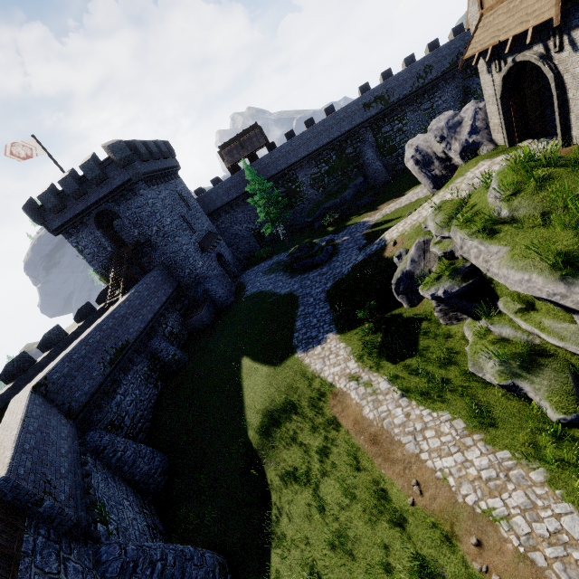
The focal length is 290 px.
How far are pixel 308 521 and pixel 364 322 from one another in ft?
30.3

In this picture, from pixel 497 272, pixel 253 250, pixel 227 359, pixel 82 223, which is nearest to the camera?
pixel 497 272

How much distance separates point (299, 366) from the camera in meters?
16.1

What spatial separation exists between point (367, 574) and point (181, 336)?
2264cm

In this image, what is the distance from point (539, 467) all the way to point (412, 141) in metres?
19.6

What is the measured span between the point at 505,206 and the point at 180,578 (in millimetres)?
16009

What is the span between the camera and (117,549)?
8977 millimetres

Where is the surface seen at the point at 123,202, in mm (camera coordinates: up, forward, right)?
(7916, 26250, -15053)

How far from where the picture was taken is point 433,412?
10.1 metres

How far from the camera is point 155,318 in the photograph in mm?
24266

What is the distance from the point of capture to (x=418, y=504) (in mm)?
8805

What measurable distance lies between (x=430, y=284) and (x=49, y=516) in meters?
14.9

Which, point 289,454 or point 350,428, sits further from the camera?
point 289,454

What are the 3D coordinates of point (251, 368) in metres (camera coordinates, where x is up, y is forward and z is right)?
(-5.04, 18.44, -2.45)

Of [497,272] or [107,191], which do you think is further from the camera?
[107,191]

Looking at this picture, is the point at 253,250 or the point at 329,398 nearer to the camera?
the point at 329,398

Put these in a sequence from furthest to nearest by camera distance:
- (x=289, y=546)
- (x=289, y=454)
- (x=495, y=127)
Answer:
1. (x=495, y=127)
2. (x=289, y=454)
3. (x=289, y=546)

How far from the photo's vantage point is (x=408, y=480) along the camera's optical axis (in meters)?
9.30

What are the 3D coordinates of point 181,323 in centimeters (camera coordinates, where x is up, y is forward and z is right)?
(-327, 2792, -1043)

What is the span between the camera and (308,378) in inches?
597

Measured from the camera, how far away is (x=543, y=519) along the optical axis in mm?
6789

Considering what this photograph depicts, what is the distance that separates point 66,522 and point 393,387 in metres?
11.6

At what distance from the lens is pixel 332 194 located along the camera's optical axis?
115 ft
